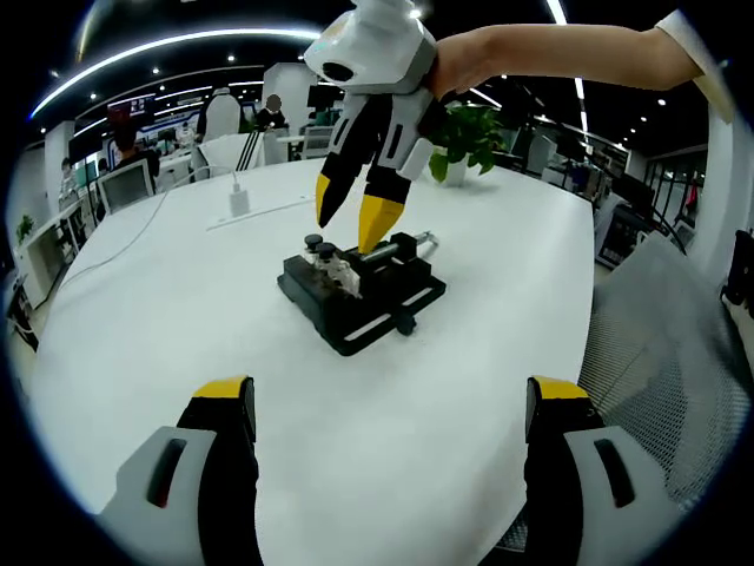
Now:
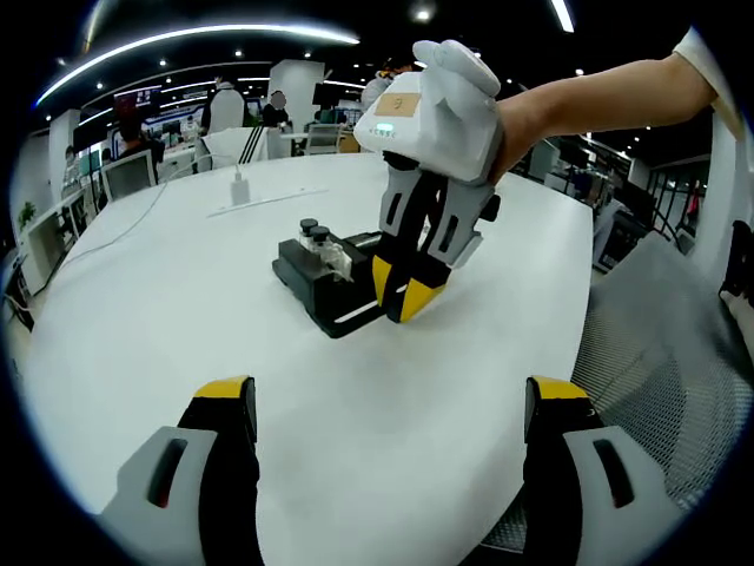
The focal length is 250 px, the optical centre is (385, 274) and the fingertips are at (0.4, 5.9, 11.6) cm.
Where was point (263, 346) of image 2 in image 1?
[269, 361]
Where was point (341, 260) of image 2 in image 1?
[348, 276]
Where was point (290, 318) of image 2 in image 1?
[298, 336]
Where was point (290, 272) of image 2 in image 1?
[297, 290]
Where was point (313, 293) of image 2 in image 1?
[323, 311]
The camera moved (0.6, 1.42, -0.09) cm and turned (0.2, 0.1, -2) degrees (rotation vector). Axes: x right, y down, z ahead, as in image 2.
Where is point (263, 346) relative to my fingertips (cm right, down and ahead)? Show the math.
Same point in image 1: (269, 361)
Lens distortion: too large to triangulate
Depth ~ 18.1 cm
Right of the camera ~ -10.0 cm
Down from the camera ~ 5.8 cm
From the fingertips = (right, down, depth) - fingertips = (-10.0, 5.8, 18.1) - (0.4, 5.9, 11.6) = (-10.4, -0.1, 6.5) cm
Is that point where the fingertips would close? no
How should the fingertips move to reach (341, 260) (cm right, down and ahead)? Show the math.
Same point in image 1: (348, 276)
Lens distortion: small
Corrected for the turn = (348, 276) rotated by (-0.2, -0.1, 2) degrees = (347, 276)
Parallax in y = 276 - 260 = 16 px
Pixels from centre = 276 - 274 = 2 px
Depth = (focal length * move down - pixels from centre * move ahead) / parallax = (250 * 1.42 - 2 * (-0.09)) / 16 = (355 - (-0.18)) / 16 = 355.18 / 16 = 22.2 cm
Right of the camera = (x - centre x) * depth / focal length = (341 - 385) * 22.2 / 250 = -3.9 cm
Down from the camera = (y - centre y) * depth / focal length = (260 - 274) * 22.2 / 250 = -1.2 cm
From the fingertips = (right, down, depth) - fingertips = (-3.9, -1.2, 22.2) - (0.4, 5.9, 11.6) = (-4.3, -7.1, 10.6) cm
Is that point where the fingertips would close? no
